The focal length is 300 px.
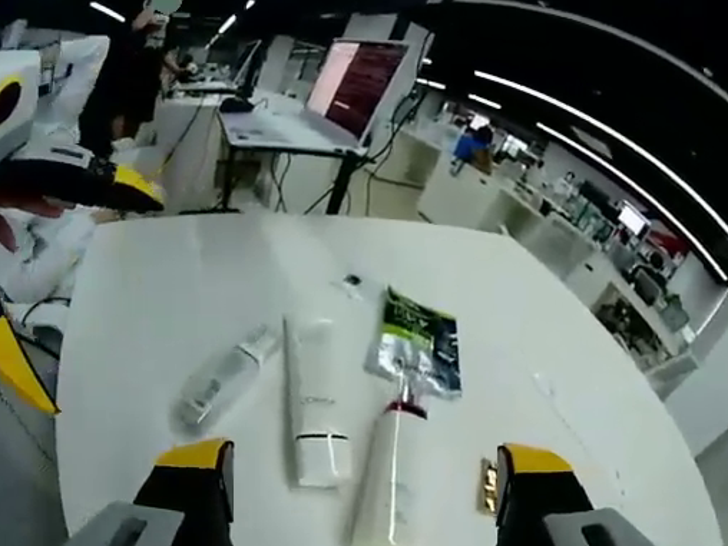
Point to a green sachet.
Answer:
(416, 336)

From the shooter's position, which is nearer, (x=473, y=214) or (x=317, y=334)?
(x=317, y=334)

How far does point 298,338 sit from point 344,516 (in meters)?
0.182

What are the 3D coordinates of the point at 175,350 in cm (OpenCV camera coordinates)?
(-18.1, 7.0, 24.4)

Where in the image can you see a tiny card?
[348,285]

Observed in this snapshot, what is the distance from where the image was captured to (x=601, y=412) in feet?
1.279

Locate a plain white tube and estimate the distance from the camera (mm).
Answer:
(313,400), 228 mm

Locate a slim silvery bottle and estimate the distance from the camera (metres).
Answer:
(222,379), 0.211 metres

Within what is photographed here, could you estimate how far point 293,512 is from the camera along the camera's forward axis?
167 mm

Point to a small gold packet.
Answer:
(490, 486)

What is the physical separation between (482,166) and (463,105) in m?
3.214

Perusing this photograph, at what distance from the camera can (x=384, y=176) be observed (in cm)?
376.9

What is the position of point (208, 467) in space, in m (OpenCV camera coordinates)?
(-0.048, 0.058, 0.069)

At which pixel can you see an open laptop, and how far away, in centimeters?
(358, 85), 55.6 centimeters

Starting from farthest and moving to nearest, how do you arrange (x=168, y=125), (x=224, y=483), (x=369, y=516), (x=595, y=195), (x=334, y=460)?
(x=595, y=195) > (x=168, y=125) > (x=334, y=460) > (x=369, y=516) > (x=224, y=483)

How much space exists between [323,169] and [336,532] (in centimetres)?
202.4

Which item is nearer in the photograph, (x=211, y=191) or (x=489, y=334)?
(x=489, y=334)

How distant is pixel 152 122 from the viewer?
129.5cm

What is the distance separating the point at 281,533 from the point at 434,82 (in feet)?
20.261

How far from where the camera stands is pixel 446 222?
2.865 metres

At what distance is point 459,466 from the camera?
0.799 ft

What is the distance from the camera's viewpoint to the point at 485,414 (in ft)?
1.021

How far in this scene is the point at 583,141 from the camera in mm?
4164
